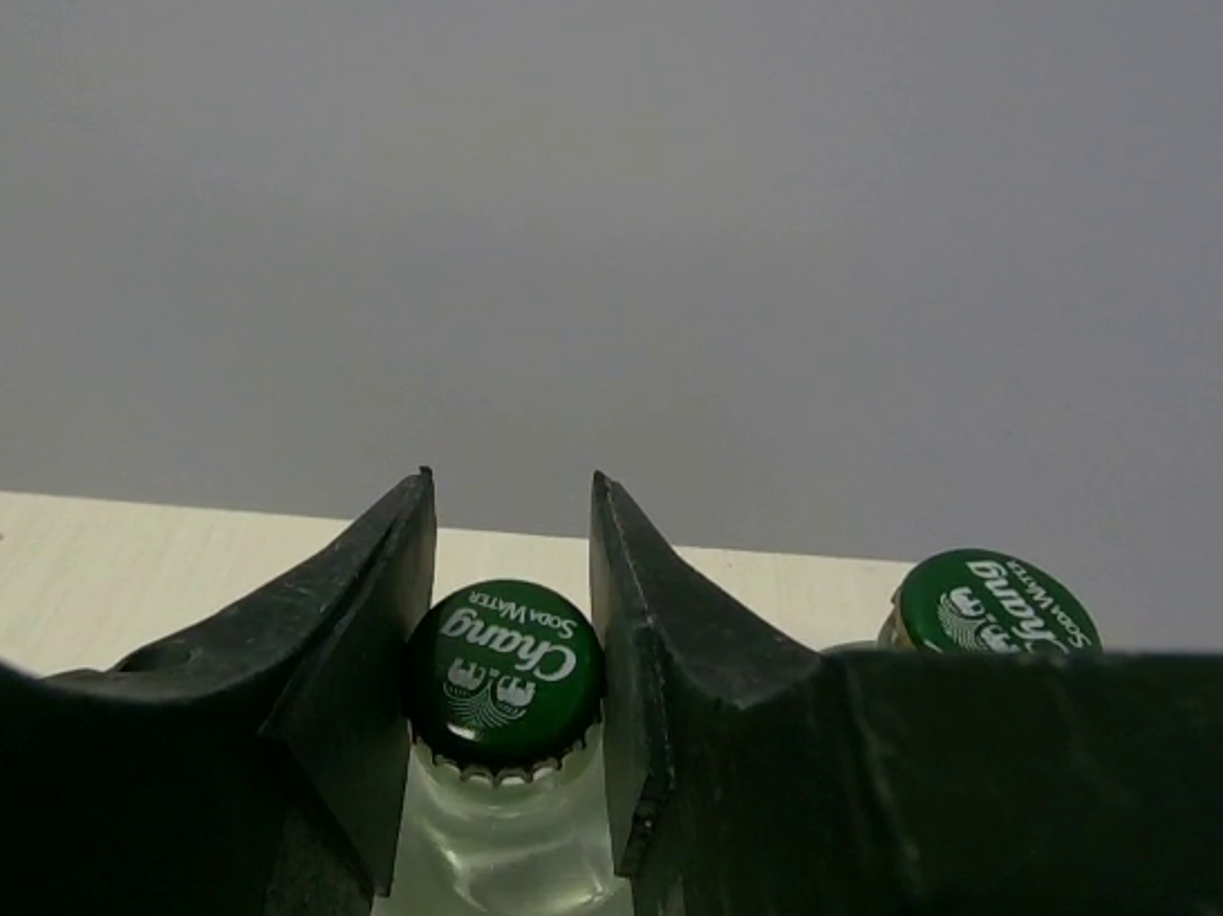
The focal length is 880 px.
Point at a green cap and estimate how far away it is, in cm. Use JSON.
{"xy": [507, 657], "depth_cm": 11.6}
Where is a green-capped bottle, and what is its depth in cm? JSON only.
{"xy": [507, 820], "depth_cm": 12.5}
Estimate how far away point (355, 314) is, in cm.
46.3
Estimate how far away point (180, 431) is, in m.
0.533
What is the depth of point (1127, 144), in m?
0.359
